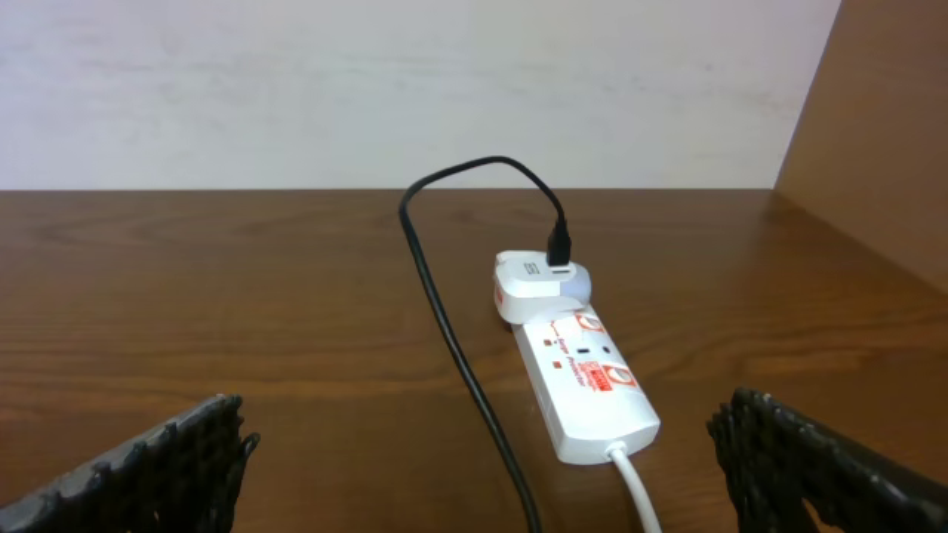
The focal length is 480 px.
distance from fingertips to the white adapter at column 600, row 416 (m): 0.208
